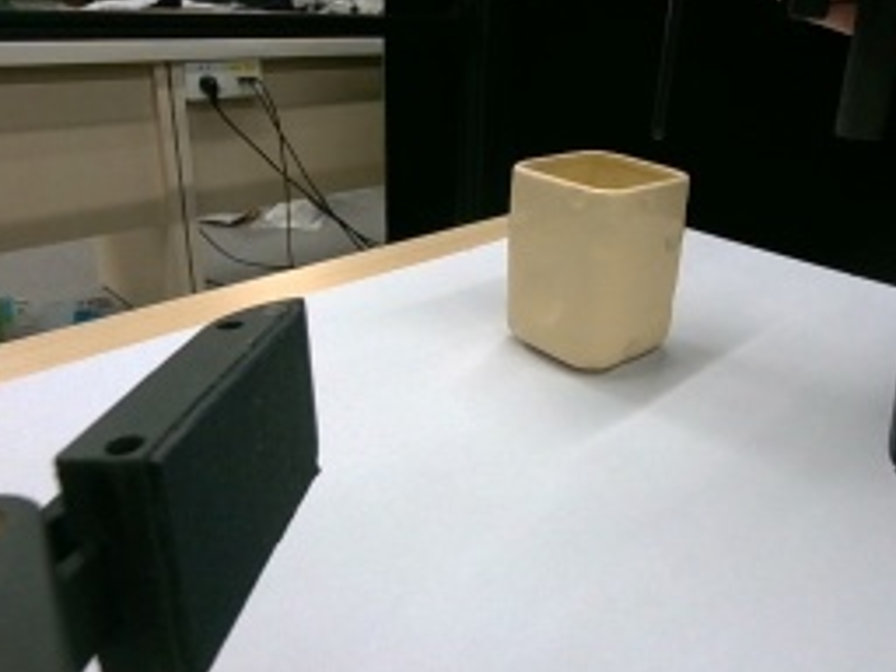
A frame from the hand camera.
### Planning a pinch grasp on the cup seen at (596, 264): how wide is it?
~3.8 inches.

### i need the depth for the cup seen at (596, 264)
~16.0 inches.

